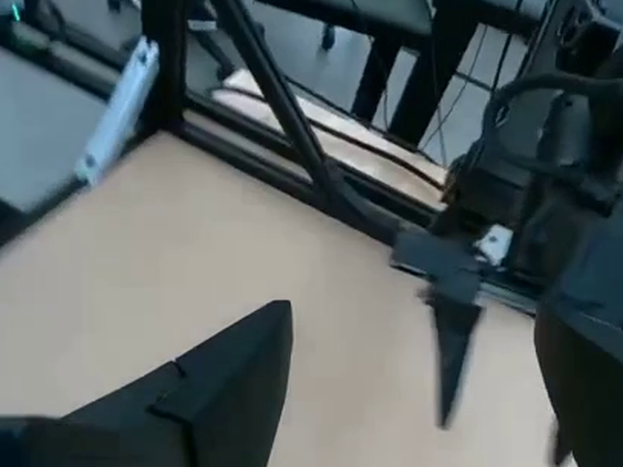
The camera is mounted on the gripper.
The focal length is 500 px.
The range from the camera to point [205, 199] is 56 centimetres.
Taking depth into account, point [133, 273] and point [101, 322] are 6 centimetres apart.
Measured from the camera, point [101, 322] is 44 centimetres away.
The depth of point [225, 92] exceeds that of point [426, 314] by 13 centimetres.
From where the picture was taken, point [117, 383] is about 41 centimetres away.
